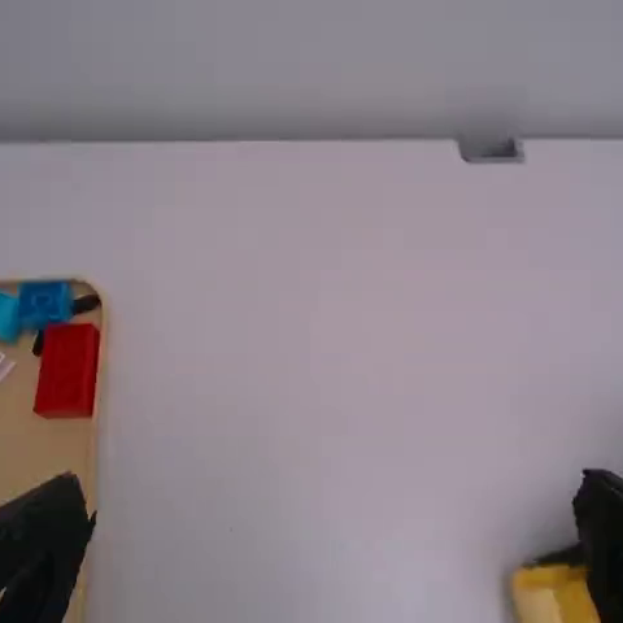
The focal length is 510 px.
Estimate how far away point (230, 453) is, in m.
0.36
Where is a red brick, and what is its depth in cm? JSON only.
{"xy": [68, 371], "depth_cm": 35.3}
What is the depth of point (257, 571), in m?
0.33
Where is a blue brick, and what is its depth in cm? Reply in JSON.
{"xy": [44, 301], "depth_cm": 37.0}
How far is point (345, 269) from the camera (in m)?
0.43
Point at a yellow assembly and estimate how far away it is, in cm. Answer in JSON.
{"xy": [554, 595], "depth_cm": 30.3}
